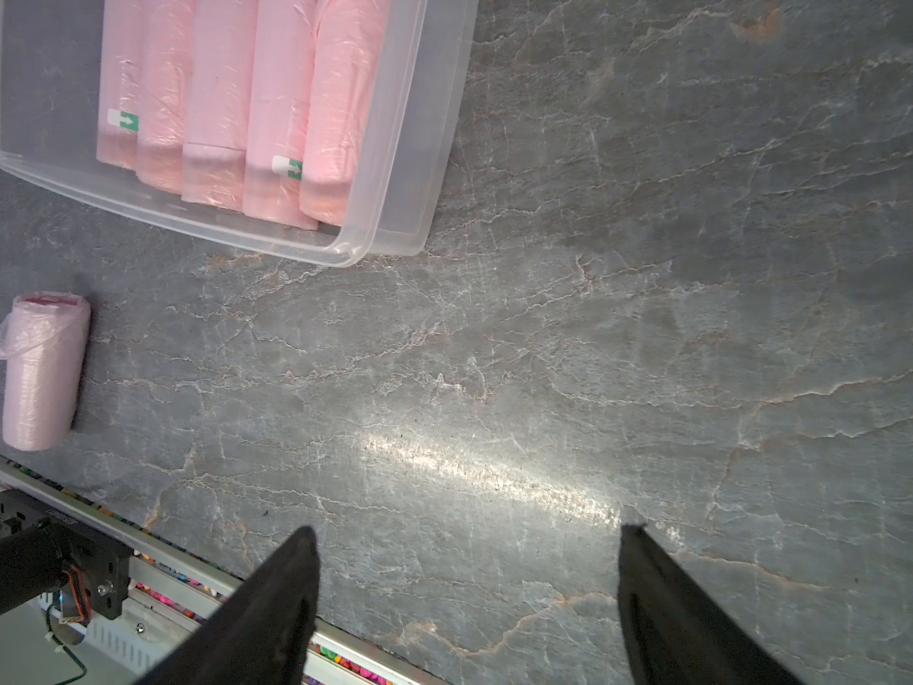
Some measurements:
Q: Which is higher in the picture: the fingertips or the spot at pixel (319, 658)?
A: the fingertips
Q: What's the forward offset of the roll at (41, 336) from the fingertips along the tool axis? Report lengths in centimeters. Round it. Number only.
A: 23
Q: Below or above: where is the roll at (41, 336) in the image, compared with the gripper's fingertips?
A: above
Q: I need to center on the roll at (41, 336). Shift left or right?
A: left
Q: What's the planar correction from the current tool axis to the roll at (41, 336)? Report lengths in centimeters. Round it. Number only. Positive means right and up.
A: (-36, -6)
